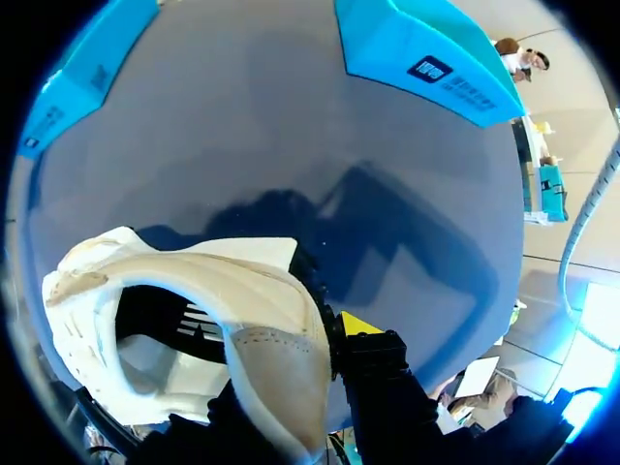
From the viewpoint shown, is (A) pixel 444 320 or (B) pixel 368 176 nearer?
(B) pixel 368 176

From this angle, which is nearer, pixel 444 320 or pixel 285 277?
pixel 285 277

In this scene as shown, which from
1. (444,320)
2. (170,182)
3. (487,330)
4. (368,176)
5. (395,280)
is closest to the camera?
(170,182)

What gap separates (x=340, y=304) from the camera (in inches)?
9.95

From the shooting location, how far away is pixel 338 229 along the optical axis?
0.243 metres

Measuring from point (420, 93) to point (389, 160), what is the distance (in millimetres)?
161

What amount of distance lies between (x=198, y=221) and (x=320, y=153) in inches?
6.35

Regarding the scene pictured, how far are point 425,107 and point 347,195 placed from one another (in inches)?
9.32

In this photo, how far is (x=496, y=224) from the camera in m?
0.362

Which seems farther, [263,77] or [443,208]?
[443,208]

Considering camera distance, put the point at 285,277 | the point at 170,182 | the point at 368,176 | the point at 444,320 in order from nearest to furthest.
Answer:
1. the point at 285,277
2. the point at 170,182
3. the point at 368,176
4. the point at 444,320

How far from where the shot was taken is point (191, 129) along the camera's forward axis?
0.179m

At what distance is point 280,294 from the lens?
80 mm

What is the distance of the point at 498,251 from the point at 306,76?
1.816 feet

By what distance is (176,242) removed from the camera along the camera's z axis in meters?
0.188

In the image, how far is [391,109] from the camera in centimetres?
25.2

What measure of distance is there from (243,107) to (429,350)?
507 millimetres

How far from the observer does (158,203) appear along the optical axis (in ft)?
0.581

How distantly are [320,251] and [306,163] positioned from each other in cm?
10.4

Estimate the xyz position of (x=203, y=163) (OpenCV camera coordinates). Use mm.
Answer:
(-135, -85, 190)

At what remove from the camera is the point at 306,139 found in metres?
0.222

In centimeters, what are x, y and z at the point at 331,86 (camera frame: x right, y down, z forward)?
(1.1, -20.8, 22.3)

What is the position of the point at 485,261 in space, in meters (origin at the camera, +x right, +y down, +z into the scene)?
(0.368, 0.051, 0.355)
